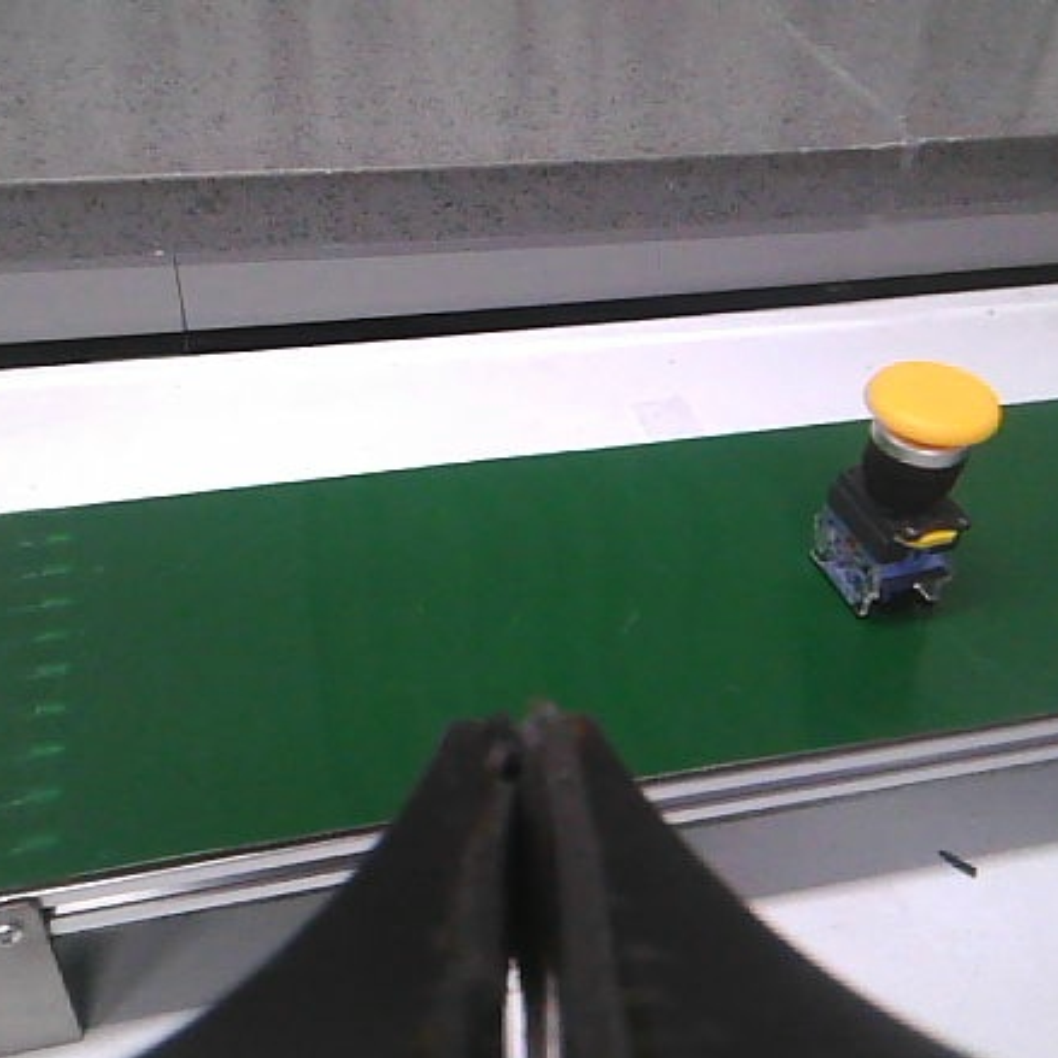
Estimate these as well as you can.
- the yellow button at (929, 403) width (real): 0.04 meters
- sensor-to-yellow button at (929, 403) distance: 0.34 meters
